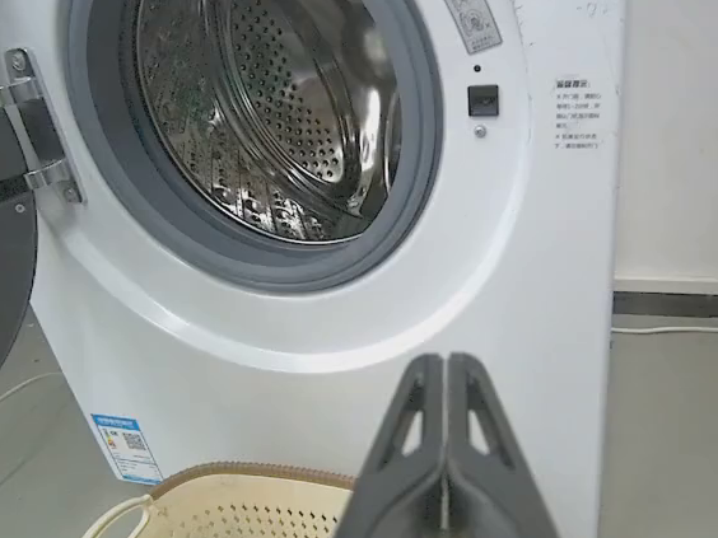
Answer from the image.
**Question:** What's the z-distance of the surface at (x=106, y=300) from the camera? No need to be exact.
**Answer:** Maybe 676 mm.

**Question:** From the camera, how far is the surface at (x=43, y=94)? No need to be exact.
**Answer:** Maybe 608 mm.

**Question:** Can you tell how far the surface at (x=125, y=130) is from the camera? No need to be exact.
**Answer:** I'd estimate 632 mm.

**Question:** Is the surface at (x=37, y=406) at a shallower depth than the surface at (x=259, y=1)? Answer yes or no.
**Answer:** No

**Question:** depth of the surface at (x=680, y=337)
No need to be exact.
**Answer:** Roughly 975 mm.

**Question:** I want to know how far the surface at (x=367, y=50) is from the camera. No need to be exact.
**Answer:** That's 869 mm.

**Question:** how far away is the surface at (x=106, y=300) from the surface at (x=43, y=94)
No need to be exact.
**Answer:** Approximately 201 mm.

